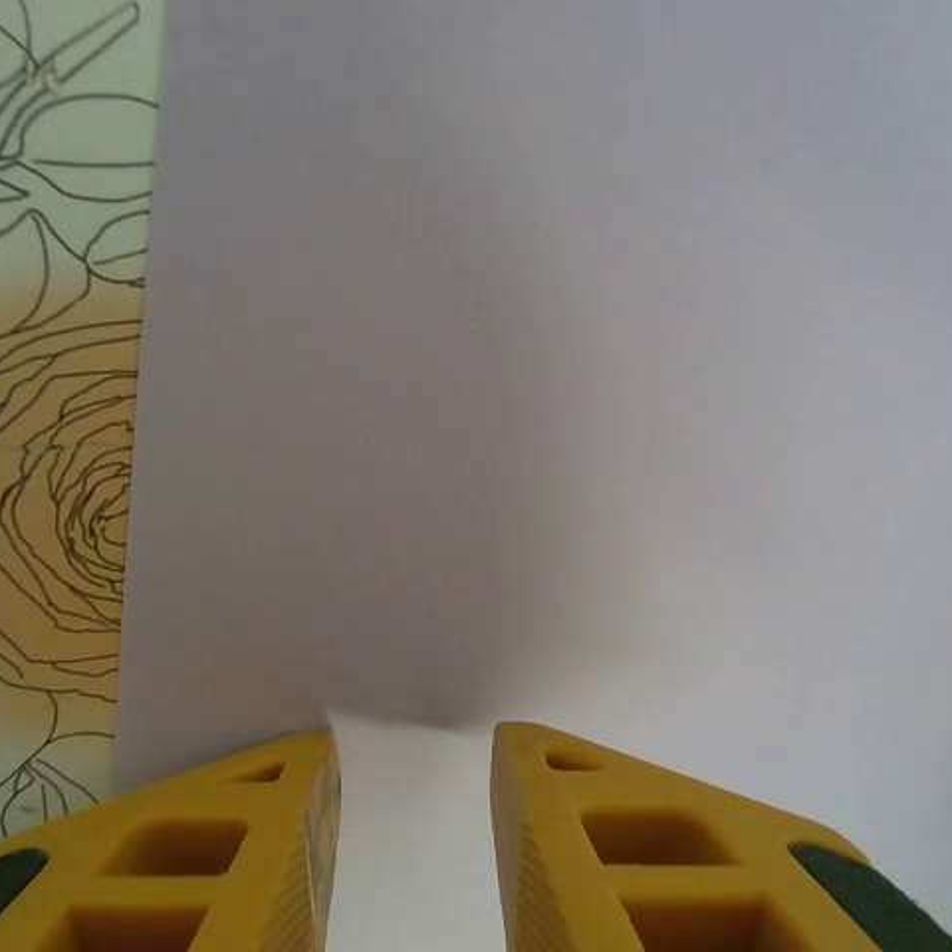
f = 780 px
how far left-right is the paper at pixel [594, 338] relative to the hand That's 2 centimeters to the right.
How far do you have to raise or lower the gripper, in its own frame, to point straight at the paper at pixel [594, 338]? Estimate: 5 centimeters up.
